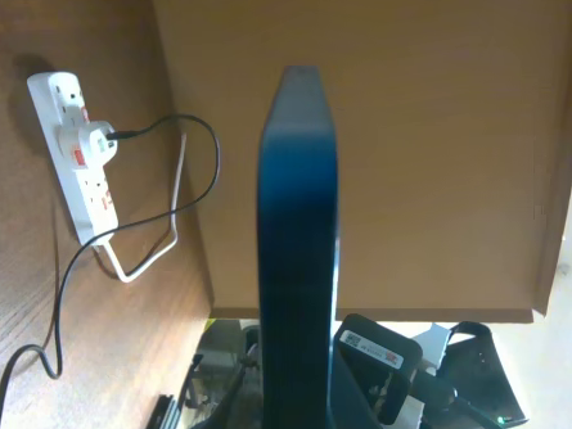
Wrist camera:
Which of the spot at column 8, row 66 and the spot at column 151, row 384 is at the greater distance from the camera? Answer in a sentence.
From the camera's viewpoint, the farther of the spot at column 8, row 66 and the spot at column 151, row 384 is the spot at column 151, row 384.
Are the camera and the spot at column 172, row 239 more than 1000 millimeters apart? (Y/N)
N.
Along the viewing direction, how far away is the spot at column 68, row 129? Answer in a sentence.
The camera's distance to the spot at column 68, row 129 comes out to 467 millimeters.
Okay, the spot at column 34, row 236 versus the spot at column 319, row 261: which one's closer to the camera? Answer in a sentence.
The spot at column 34, row 236 and the spot at column 319, row 261 differ in depth, and the closer of them is the spot at column 319, row 261.
